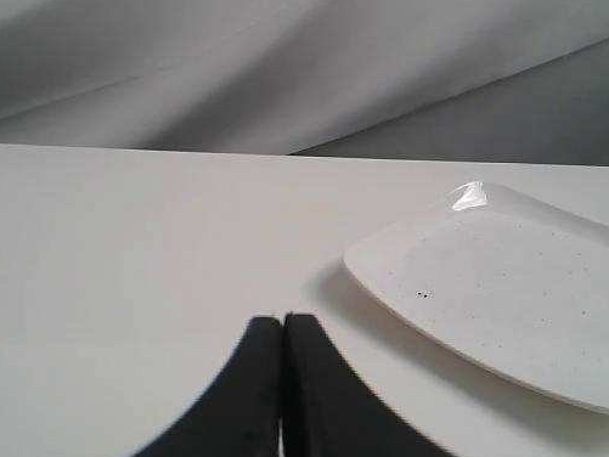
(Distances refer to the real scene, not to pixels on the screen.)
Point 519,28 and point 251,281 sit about 555 millimetres from each other.
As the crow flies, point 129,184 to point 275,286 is 221 millimetres.
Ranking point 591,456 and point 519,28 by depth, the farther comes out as point 519,28.
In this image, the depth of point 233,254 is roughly 479 millimetres.
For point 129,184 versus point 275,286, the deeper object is point 129,184.
